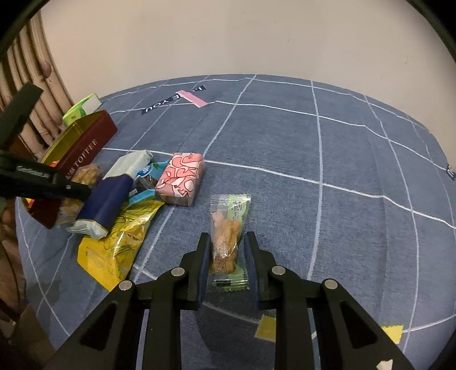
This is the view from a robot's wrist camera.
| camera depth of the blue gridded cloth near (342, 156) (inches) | 6.4 |
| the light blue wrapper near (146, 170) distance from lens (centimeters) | 15.2 |
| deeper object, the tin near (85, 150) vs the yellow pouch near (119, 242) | tin |
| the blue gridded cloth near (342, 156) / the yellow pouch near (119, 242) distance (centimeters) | 23.6 |
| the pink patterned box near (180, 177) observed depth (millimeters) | 145 |
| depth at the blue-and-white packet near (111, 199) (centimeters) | 13.8 |
